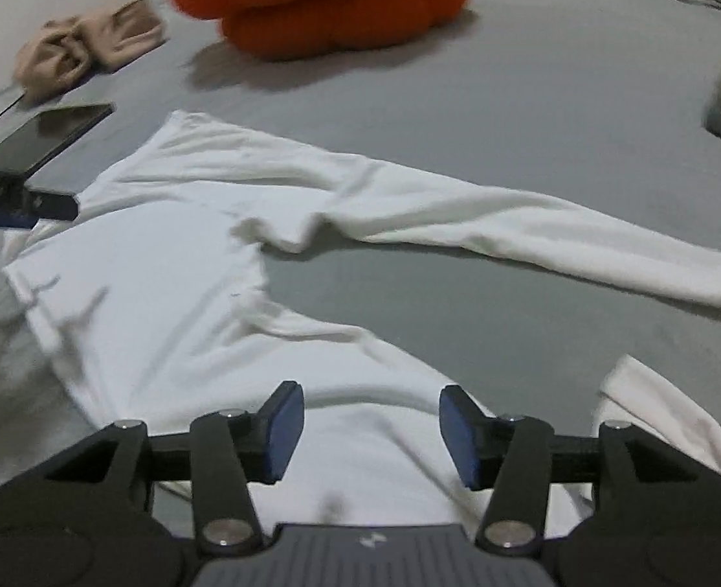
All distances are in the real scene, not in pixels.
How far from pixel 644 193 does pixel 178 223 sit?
1.145ft

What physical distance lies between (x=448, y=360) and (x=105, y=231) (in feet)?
0.989

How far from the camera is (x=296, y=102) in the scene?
0.474 metres

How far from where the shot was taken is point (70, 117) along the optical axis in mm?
594

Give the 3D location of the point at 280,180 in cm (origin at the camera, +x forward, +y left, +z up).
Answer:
(36.7, 6.3, 8.8)

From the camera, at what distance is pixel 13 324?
12.29 inches

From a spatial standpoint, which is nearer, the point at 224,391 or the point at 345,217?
the point at 224,391

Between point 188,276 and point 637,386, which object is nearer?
point 637,386

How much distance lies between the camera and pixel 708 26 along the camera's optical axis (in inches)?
21.42

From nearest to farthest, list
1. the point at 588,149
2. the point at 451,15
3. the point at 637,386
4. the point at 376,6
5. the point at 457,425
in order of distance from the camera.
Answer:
the point at 457,425 → the point at 637,386 → the point at 588,149 → the point at 376,6 → the point at 451,15

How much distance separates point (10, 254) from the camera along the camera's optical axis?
38.0cm

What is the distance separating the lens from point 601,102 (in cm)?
39.3

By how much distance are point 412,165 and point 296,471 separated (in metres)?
0.245

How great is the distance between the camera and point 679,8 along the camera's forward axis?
2.007 ft

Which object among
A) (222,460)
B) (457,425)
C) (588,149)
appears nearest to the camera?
(222,460)

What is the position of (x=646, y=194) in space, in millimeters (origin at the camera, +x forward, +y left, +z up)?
(298, -205, 70)

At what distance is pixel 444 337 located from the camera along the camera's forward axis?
0.248 metres

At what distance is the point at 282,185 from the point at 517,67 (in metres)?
0.300

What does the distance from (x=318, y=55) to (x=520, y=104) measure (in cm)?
28.9

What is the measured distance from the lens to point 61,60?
2.290 feet

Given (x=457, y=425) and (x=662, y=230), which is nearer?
(x=457, y=425)

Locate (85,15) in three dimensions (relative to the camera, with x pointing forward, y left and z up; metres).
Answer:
(0.735, 0.559, 0.551)

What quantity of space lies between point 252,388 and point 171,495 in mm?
70
